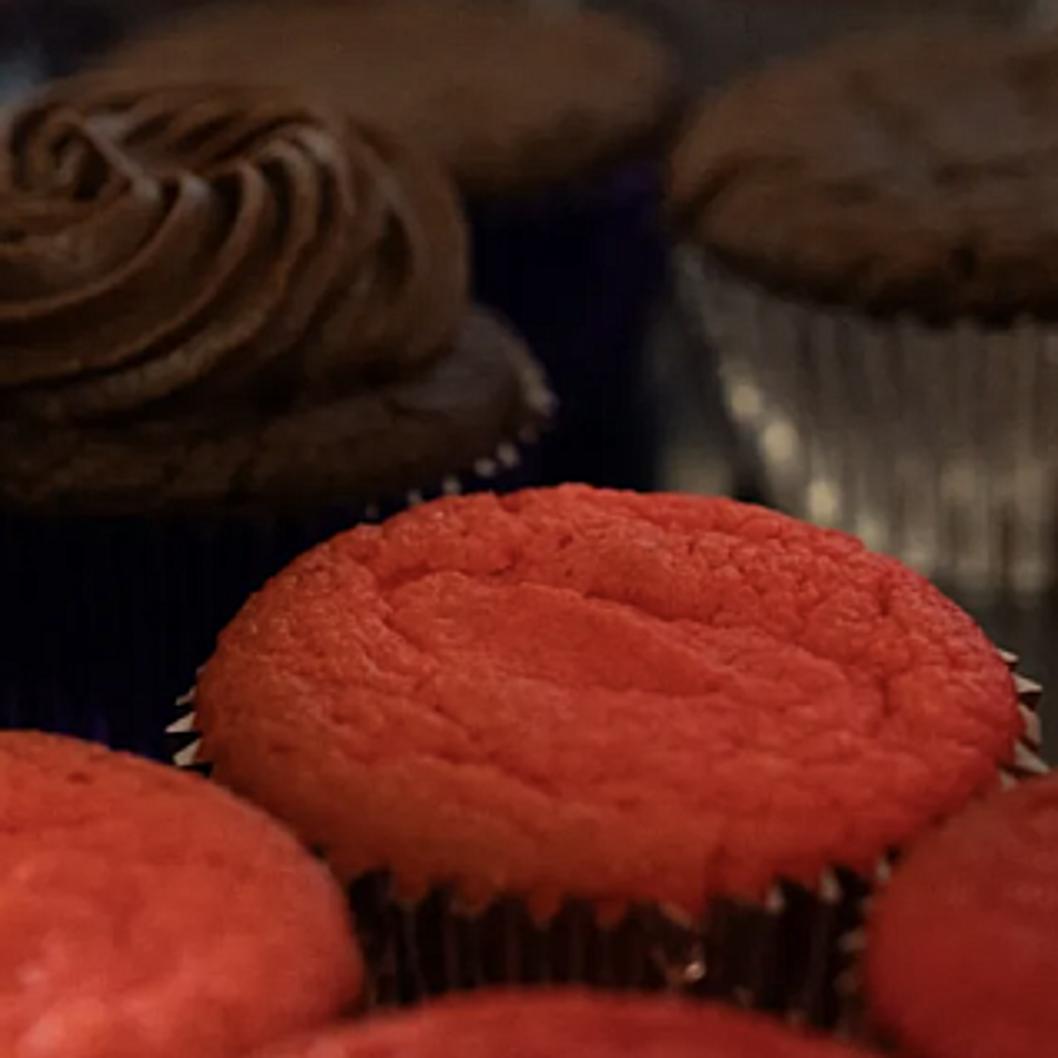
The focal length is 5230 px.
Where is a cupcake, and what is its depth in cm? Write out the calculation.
Location: (607, 740)
Edge pixels: (194, 720), (1033, 760)
Size in pixels = sqrt((1033 - 194)**2 + (760 - 720)**2) = 840 px
True size ~ 7.0 cm
Depth = focal length * true size / size in pixels = 5230 * 7.0 / 840 = 43.6 cm
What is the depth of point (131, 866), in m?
0.415
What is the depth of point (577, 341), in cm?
60.1
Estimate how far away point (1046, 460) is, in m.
0.550
